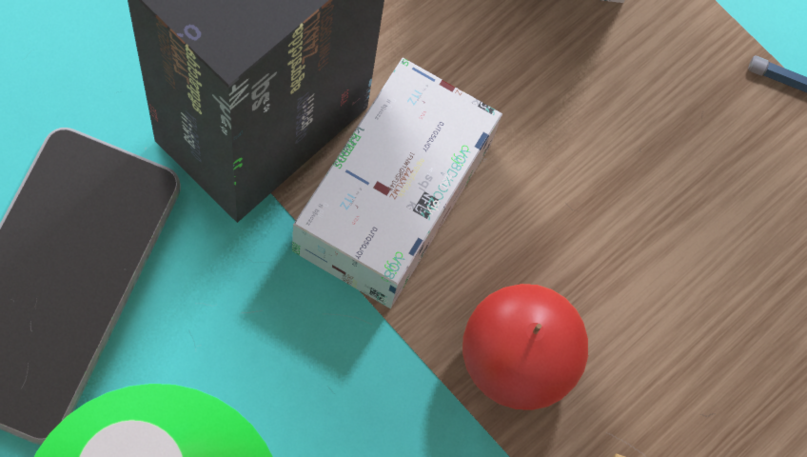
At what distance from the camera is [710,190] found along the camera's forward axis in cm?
78.5

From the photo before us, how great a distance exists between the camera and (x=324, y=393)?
72.9 cm

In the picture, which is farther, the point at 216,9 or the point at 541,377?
the point at 541,377

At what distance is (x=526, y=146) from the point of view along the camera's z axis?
78.4 cm

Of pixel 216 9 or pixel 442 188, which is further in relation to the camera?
pixel 442 188

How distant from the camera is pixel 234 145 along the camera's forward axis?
0.66 m

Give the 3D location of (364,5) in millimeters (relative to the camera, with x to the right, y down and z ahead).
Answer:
(-18, -101, 650)

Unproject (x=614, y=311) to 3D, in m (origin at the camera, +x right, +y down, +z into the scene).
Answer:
(0.111, 0.044, 0.757)

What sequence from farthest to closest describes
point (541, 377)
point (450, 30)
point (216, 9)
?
point (450, 30) → point (541, 377) → point (216, 9)

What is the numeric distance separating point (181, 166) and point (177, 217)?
0.03 meters

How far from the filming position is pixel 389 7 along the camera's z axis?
2.640 feet

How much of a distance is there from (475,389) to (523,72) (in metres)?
0.18

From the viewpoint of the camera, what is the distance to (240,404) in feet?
2.37

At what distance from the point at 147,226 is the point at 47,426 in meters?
0.11

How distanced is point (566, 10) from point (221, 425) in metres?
0.42

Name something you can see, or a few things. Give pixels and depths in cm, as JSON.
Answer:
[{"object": "phone", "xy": [70, 269], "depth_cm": 73.0}]

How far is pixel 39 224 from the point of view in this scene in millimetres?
737

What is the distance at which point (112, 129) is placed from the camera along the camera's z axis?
0.77 meters
